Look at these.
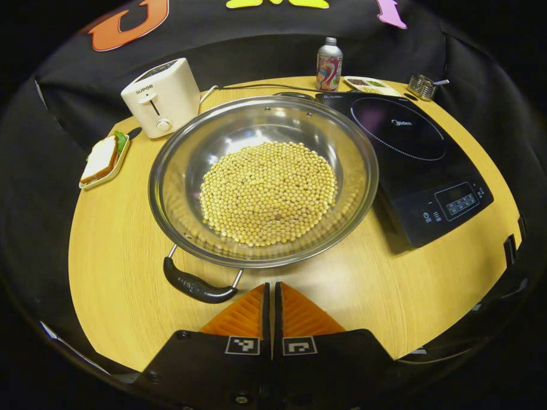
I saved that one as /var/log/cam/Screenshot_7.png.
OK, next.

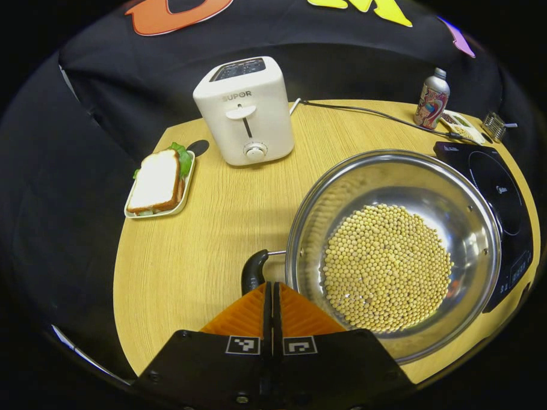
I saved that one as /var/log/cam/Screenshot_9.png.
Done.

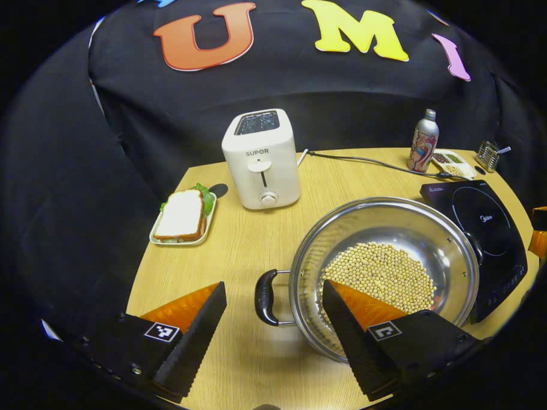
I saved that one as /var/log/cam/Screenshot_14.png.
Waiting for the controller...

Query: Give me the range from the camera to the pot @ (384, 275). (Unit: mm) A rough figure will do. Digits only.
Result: 230
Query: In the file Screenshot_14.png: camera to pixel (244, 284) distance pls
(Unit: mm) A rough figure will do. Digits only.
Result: 272
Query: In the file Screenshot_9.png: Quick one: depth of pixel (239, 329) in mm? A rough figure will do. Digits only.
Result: 79
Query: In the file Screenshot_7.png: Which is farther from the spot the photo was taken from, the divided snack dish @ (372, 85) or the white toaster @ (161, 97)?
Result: divided snack dish
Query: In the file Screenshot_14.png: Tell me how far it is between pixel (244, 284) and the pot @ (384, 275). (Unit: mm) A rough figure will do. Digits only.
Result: 212
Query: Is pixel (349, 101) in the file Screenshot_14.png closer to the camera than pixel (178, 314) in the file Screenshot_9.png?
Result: no
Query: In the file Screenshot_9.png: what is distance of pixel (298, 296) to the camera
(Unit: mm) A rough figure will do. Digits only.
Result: 116
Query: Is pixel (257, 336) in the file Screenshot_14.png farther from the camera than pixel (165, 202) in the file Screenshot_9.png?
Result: no
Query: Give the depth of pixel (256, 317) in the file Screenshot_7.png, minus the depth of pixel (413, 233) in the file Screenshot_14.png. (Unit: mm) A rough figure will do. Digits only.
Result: -143
